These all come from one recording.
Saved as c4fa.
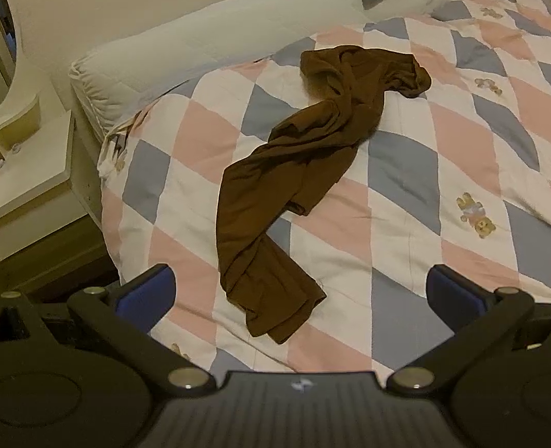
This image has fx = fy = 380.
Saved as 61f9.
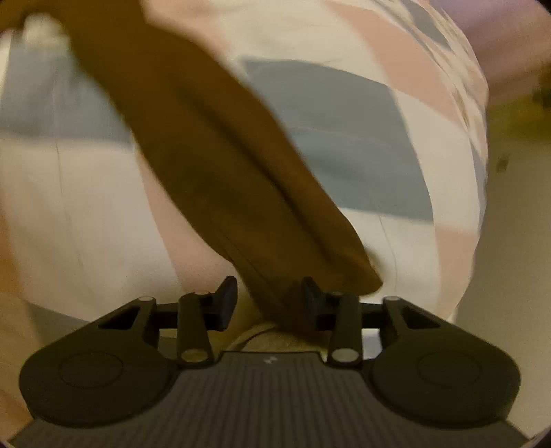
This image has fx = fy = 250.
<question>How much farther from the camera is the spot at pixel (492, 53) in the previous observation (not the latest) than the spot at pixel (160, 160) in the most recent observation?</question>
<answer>62.7 cm.</answer>
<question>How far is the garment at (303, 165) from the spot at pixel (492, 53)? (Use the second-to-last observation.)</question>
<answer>~60.9 cm.</answer>
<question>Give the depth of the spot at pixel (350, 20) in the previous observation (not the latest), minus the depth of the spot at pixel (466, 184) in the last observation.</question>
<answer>74.3 cm.</answer>
